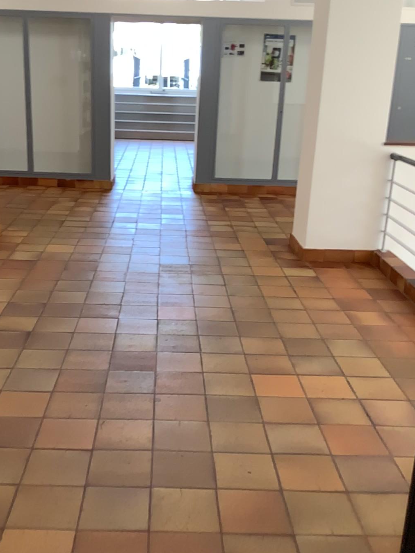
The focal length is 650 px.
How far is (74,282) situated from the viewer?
4.84 m

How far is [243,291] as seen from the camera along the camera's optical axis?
4.82 m

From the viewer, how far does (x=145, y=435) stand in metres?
2.91

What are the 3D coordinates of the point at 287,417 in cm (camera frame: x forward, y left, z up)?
(313, -37, -67)

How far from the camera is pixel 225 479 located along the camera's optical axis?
2.64 meters

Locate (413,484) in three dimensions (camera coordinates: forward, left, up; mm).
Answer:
(1971, -603, -613)

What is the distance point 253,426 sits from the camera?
3030mm

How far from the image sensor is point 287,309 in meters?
4.50

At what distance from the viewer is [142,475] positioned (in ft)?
8.60

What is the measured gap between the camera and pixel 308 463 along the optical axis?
2773 millimetres

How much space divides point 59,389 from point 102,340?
65 cm

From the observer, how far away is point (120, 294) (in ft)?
15.2

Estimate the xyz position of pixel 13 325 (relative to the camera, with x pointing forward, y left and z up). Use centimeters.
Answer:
(401, 121, -31)

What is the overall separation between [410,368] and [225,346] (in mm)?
1040

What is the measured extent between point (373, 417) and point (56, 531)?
160cm
